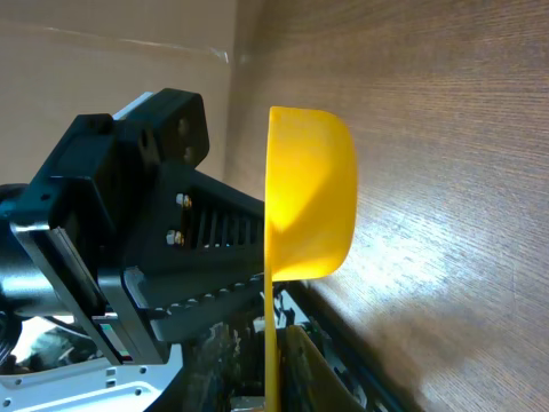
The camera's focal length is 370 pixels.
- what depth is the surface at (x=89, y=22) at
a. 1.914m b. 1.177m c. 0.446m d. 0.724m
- d
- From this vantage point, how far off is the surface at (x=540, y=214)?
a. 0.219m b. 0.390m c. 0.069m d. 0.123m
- a
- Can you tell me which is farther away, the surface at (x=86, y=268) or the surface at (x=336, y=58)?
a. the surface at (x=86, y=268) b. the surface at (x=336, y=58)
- b
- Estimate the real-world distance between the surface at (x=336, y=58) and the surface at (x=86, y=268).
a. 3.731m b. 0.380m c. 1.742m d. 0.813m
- b
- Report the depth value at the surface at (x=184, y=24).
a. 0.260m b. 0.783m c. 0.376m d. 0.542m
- b
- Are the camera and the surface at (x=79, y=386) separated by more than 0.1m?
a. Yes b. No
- a
